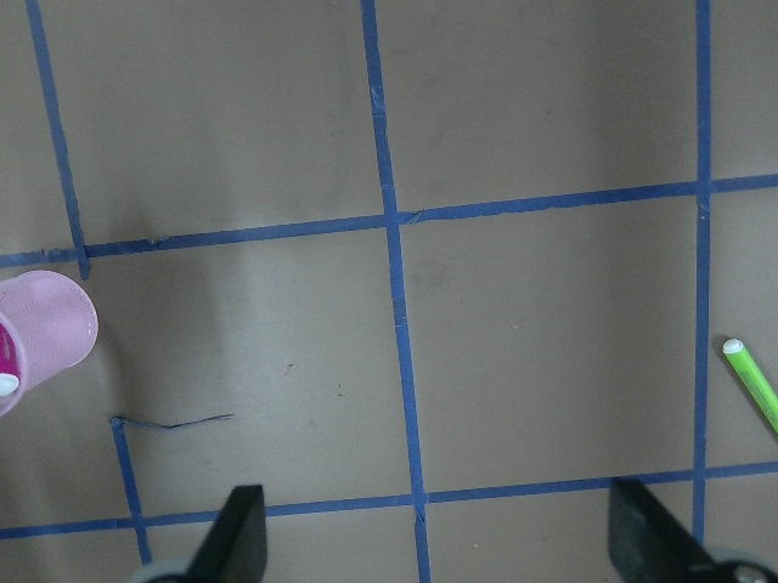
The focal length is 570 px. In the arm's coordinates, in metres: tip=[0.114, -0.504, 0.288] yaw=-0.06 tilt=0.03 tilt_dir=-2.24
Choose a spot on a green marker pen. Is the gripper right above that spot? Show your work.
Green marker pen: at (736, 351)
Going straight down, the gripper lands at: (414, 312)
Offset right in the picture ≈ 0.248 m
Offset up in the picture ≈ -0.034 m
Picture right, in the arm's axes = (cos(yaw), sin(yaw)) = (cos(-0.06), sin(-0.06)) = (0.998, -0.060)
Picture up, in the arm's axes = (-sin(yaw), cos(yaw)) = (0.060, 0.998)
Move = offset right × picture right + offset up × picture up = 0.248 × (0.998, -0.060) + (-0.034) × (0.060, 0.998) = (0.245, -0.049) m
Target = tip + move = (0.114, -0.504) + (0.245, -0.049) = (0.359, -0.553) m
Distance to move = √(0.245² + (-0.049)²) = 0.250 m
Lined up (within 0.02 m)? 0.250 ≥ 0.02, so no
